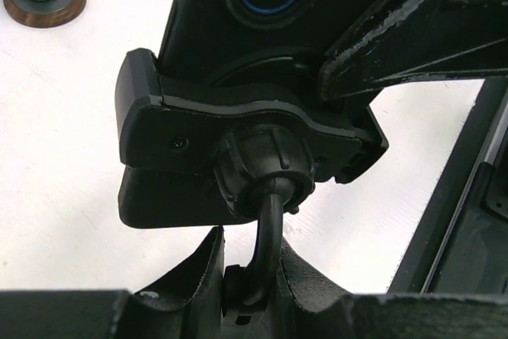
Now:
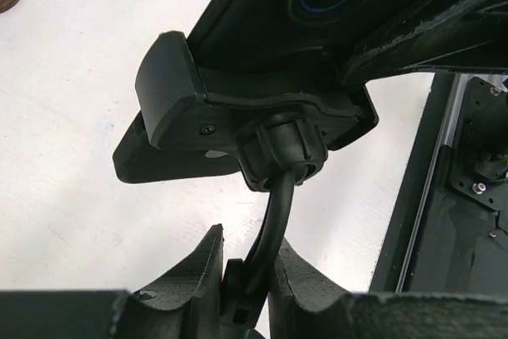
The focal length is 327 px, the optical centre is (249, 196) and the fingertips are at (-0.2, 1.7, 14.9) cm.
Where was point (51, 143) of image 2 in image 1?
[94, 138]
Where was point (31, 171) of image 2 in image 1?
[73, 162]
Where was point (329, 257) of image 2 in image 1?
[342, 267]
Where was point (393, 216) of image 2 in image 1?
[416, 232]
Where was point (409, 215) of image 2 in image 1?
[437, 232]
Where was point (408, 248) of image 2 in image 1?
[432, 267]
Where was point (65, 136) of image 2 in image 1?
[105, 132]
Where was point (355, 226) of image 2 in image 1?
[373, 239]
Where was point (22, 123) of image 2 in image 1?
[72, 119]
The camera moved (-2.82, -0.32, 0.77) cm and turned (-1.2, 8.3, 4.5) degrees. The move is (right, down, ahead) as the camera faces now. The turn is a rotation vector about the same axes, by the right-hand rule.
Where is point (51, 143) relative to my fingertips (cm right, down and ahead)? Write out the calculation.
Same point in image 1: (94, 138)
Lens distortion: small
With the camera's turn undone = (94, 138) rotated by (1.2, -8.3, -4.5) degrees = (26, 141)
Disparity in x = 26 − 51 = -25 px
Pixels from centre = 26 − 249 = -223 px
Depth = (focal length × move right − pixels from centre × move ahead) / disparity = (327 × (-2.82) − (-223) × 0.77) / (-25) = (-922.14 − (-171.71)) / (-25) = -750.43 / (-25) = 30.0 cm
Right of the camera ≈ -18.4 cm
Down from the camera ≈ -4.9 cm
Offset = (right, down, depth) − fingertips = (-18.4, -4.9, 30.0) − (-0.2, 1.7, 14.9) = (-18.2, -6.6, 15.1) cm
Would closing now pinch that exact spot? no
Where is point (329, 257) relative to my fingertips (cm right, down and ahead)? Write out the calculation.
Same point in image 1: (342, 267)
Lens distortion: small
With the camera's turn undone = (342, 267) rotated by (1.2, -8.3, -4.5) degrees = (297, 252)
Disparity in x = 297 − 329 = -32 px
Pixels from centre = 297 − 249 = 48 px
Depth = (focal length × move right − pixels from centre × move ahead) / disparity = (327 × (-2.82) − 48 × 0.77) / (-32) = (-922.14 − 36.96) / (-32) = -959.1 / (-32) = 30.0 cm
Right of the camera = (x − centre x) × depth / focal length = (329 − 249) × 30.0 / 327 = 7.3 cm
Down from the camera = (y − centre y) × depth / focal length = (257 − 196) × 30.0 / 327 = 5.6 cm
Offset = (right, down, depth) − fingertips = (7.3, 5.6, 30.0) − (-0.2, 1.7, 14.9) = (7.5, 3.9, 15.1) cm
Would closing now pinch that exact spot? no
